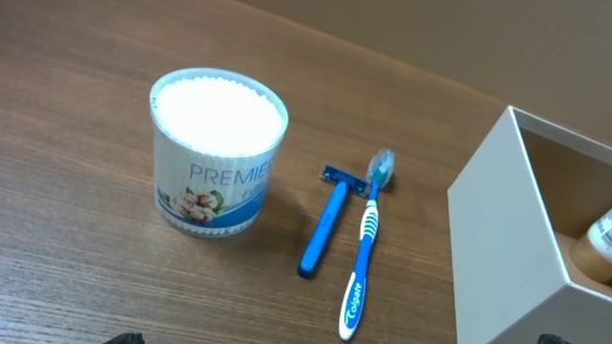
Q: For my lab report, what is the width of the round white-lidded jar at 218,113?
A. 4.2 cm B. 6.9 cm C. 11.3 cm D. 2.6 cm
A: B.
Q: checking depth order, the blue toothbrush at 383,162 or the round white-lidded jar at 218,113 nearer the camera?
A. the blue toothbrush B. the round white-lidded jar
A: B.
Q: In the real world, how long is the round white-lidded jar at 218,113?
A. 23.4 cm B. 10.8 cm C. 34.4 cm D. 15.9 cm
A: B.
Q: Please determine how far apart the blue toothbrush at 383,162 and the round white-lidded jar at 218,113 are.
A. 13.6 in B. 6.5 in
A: B.
